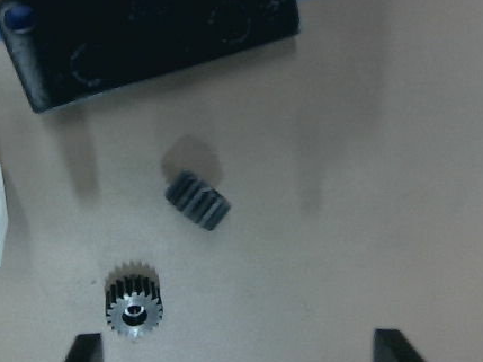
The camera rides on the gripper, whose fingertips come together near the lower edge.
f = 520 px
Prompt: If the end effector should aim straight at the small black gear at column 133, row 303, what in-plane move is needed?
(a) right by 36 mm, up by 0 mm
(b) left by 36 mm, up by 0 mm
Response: b

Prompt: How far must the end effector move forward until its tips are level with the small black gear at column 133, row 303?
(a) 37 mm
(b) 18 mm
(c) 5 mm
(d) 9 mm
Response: a

